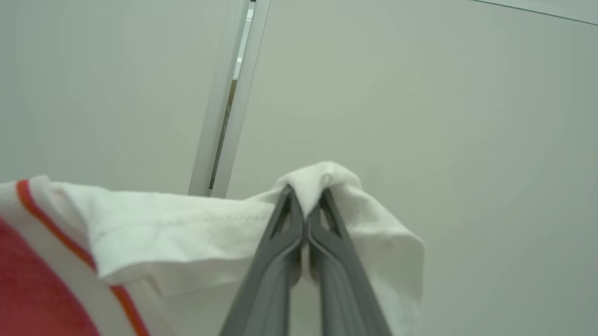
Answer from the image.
Point (432, 61) sits 64 centimeters from the camera.
The distance from the camera to point (315, 72) comes out to 65 centimeters.
The 3D distance between point (560, 255) and point (447, 101) comes to 36 centimeters.
Seen from the camera, point (264, 137) lies at a depth of 65 centimeters.
Looking through the camera, point (491, 86) is about 63 centimeters away.
The z-distance from the camera to point (447, 101) is 63 centimeters.
